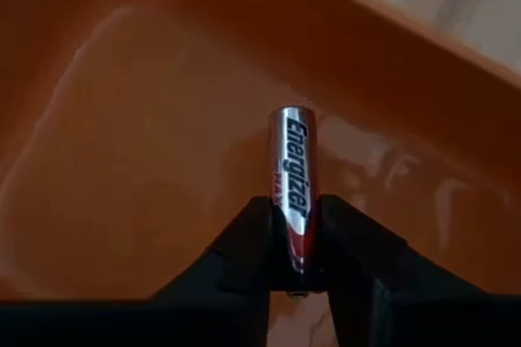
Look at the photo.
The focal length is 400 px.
Which side of the orange tray at x=100, y=48 are the gripper jaws on in the image, right or left?
right

To place the orange tray at x=100, y=48 at the silver-and-red battery at x=292, y=119, which direction across the image would it travel, left or right?
right

Would the fingertips overshoot the orange tray at x=100, y=48 if the gripper advanced 0.03 m? True or false?
false

